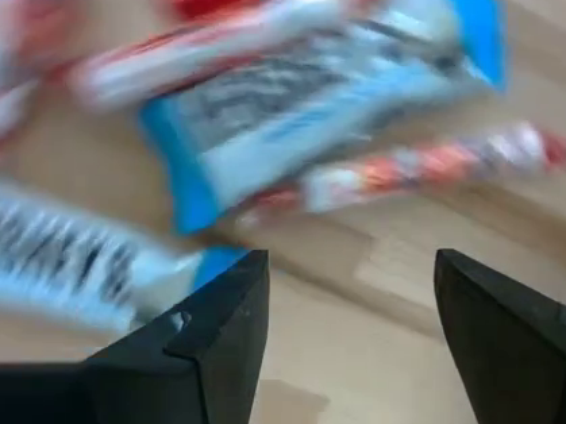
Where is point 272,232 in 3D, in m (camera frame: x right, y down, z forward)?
(-0.003, 0.006, 0.130)

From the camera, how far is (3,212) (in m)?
0.12

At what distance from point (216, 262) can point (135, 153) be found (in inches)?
1.47

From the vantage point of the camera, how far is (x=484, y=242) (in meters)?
0.13

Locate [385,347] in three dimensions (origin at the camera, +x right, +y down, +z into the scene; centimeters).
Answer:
(3.4, 4.5, 14.3)

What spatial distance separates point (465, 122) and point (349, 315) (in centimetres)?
6.9

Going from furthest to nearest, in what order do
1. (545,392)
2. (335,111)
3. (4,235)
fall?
(4,235) > (335,111) > (545,392)

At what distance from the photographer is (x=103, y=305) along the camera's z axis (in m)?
0.13

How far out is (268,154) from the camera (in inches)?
4.26

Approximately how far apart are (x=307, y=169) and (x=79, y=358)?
0.322 ft

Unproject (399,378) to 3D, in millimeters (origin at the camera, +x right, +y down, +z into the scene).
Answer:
(40, 57, 148)

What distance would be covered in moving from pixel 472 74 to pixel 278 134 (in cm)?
4.9

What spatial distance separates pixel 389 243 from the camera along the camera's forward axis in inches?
5.15

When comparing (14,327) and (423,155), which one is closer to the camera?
(423,155)

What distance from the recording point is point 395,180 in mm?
113

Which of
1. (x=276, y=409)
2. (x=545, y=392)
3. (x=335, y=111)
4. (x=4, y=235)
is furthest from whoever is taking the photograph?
(x=276, y=409)

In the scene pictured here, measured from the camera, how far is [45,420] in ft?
0.12

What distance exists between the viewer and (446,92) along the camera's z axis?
103 mm

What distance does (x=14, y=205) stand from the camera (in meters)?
0.12

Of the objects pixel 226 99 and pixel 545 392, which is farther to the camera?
pixel 226 99

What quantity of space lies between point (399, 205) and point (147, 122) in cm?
7.2

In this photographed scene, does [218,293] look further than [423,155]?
No
